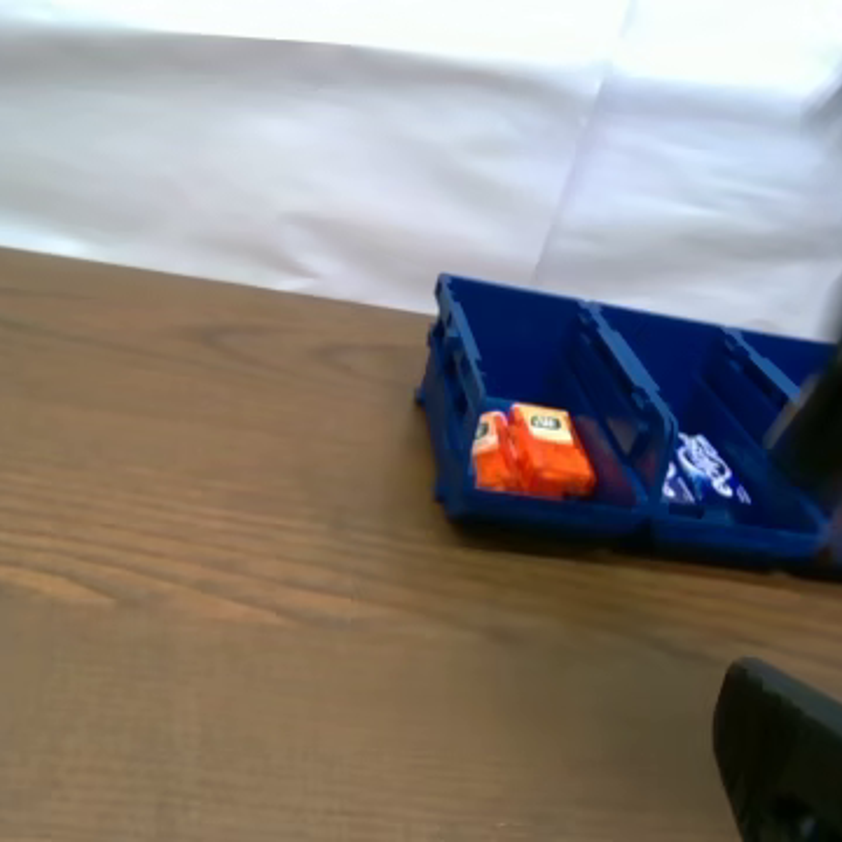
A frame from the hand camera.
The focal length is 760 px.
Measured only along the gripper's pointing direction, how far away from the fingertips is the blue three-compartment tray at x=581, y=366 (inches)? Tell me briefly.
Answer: 14.5in.
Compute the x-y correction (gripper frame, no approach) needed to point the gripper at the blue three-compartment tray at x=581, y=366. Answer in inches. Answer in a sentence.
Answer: Go 5.0in to the right and 4.0in down.
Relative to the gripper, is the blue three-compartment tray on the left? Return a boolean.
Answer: False
